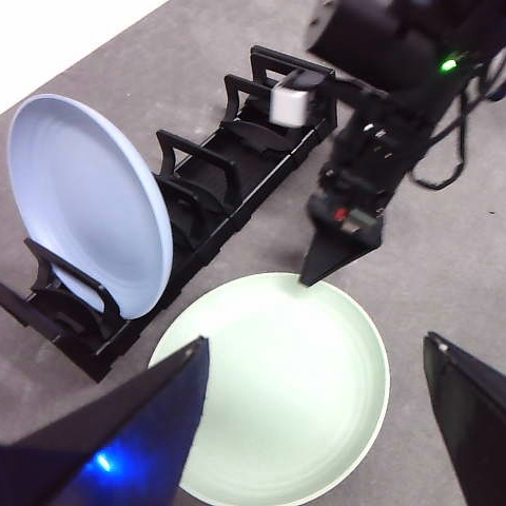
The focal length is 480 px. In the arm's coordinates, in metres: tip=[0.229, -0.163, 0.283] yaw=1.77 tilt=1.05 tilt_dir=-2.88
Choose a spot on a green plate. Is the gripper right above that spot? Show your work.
Green plate: pixel (289, 391)
Spot straight below the gripper: below the picture
Gap right in the picture ≈ -0.053 m
Gap up in the picture ≈ 0.103 m
Picture right, in the arm's axes = (cos(yaw), sin(yaw)) = (cos(1.77), sin(1.77)) = (-0.198, 0.980)
Picture up, in the arm's axes = (-sin(yaw), cos(yaw)) = (-0.980, -0.198)
Move = gap right * picture right + gap up * picture up = -0.053 * (-0.198, 0.980) + 0.103 * (-0.980, -0.198) = (-0.090, -0.072) m
New position = tip + move = (0.229, -0.163) + (-0.090, -0.072) = (0.139, -0.235) m
Distance to move = sqrt((-0.090)^2 + (-0.072)^2) = 0.115 m
Lined up (within 0.02 m)? 0.115 >= 0.02, so no
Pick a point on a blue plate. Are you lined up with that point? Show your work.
Blue plate: pixel (89, 201)
Spot straight below the gripper: below the picture
Gap right in the picture ≈ -0.223 m
Gap up in the picture ≈ 0.250 m
Picture right, in the arm's axes = (cos(yaw), sin(yaw)) = (cos(1.77), sin(1.77)) = (-0.198, 0.980)
Picture up, in the arm's axes = (-sin(yaw), cos(yaw)) = (-0.980, -0.198)
Move = gap right * picture right + gap up * picture up = -0.223 * (-0.198, 0.980) + 0.250 * (-0.980, -0.198) = (-0.201, -0.268) m
New position = tip + move = (0.229, -0.163) + (-0.201, -0.268) = (0.028, -0.431) m
Distance to move = sqrt((-0.201)^2 + (-0.268)^2) = 0.335 m
Lined up (within 0.02 m)? 0.335 >= 0.02, so no
